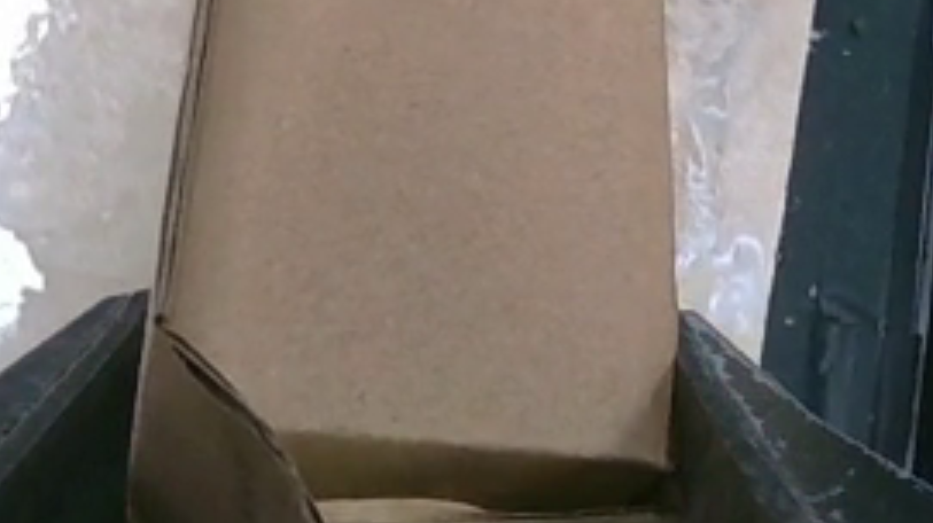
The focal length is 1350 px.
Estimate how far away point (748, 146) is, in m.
0.277
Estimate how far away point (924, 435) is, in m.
0.268
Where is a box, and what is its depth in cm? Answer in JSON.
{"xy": [411, 345], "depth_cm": 12.0}
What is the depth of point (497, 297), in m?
0.125
